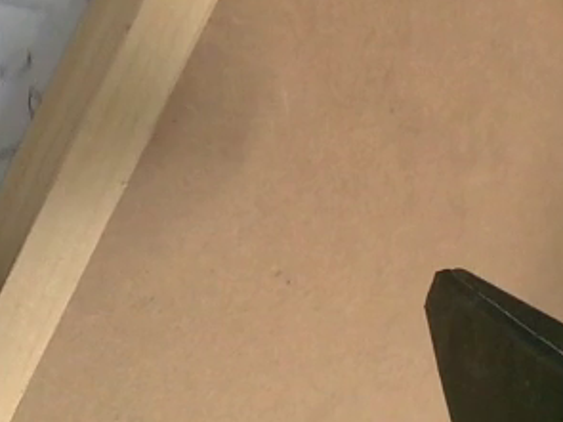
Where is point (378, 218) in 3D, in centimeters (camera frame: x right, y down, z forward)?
(2.6, 0.2, 22.7)

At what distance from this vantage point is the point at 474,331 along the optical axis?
0.129 meters

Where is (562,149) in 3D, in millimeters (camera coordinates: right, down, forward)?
(94, -21, 286)

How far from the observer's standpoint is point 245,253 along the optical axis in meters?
0.194

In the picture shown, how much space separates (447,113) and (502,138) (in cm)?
3.3

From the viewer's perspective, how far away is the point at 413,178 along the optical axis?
23.2cm

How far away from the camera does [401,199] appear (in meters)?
0.231

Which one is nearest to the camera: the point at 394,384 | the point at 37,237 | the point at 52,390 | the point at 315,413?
the point at 37,237

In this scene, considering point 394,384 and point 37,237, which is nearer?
point 37,237

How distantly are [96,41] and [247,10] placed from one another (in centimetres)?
3.7

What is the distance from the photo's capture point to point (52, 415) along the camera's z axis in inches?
6.68

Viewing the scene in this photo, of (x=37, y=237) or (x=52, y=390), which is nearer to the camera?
(x=37, y=237)

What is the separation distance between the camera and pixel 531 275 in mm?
304

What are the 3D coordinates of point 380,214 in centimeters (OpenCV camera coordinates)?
(2.6, 0.1, 22.7)

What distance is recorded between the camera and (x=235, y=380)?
0.681ft

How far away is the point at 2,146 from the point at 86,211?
0.065 ft

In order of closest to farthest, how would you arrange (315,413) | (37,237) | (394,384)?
(37,237), (315,413), (394,384)

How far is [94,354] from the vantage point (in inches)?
6.77

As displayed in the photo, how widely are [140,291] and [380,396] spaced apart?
0.363ft

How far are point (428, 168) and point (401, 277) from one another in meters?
0.033

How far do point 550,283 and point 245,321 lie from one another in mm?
157

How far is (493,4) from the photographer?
229 millimetres
